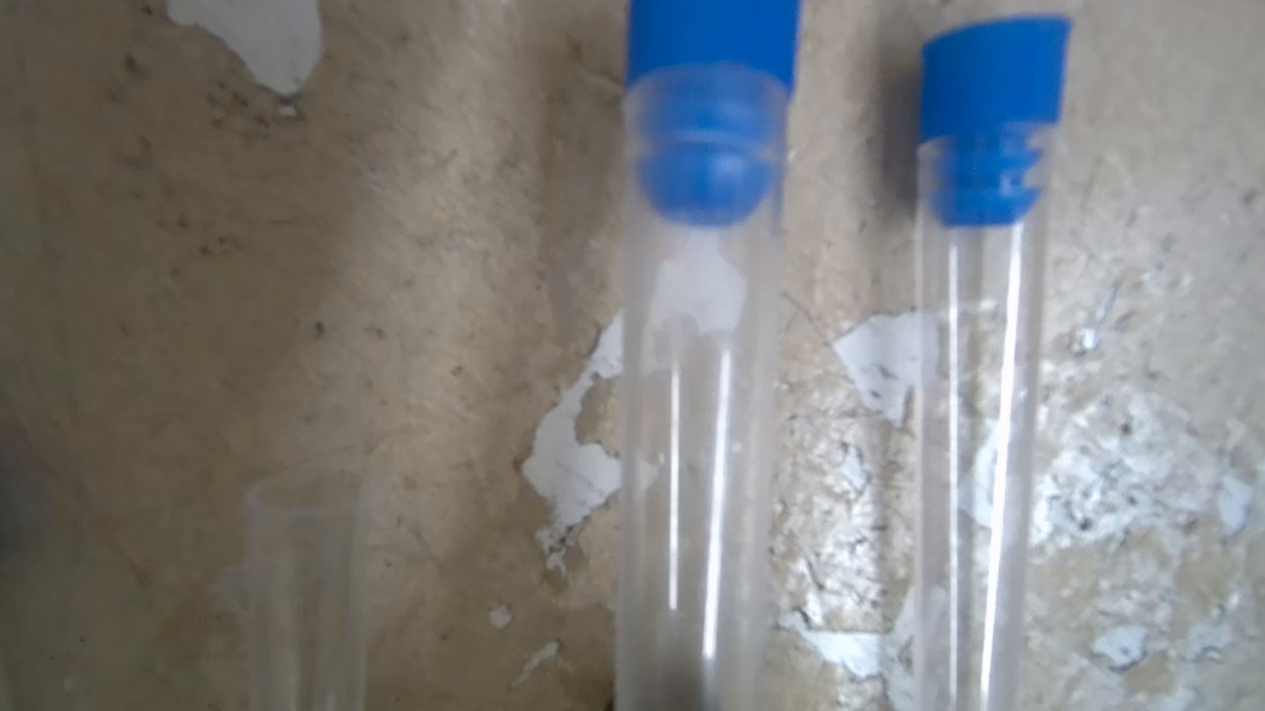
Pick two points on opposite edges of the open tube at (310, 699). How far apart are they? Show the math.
True size ≈ 1.9 cm
Edges: (250, 701), (363, 699)
Apparent size = sqrt((363 - 250)^2 + (701 - 699)^2) = 113 px
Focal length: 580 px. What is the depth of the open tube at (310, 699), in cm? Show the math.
Depth = focal length * true size / apparent size = 580 * 1.9 / 113 = 9.8 cm
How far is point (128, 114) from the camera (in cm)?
8.0
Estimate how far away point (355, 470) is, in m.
0.089
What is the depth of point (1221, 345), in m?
0.085
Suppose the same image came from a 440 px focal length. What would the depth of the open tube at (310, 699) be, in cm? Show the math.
Depth = focal length * true size / apparent size = 440 * 1.9 / 113 = 7.4 cm
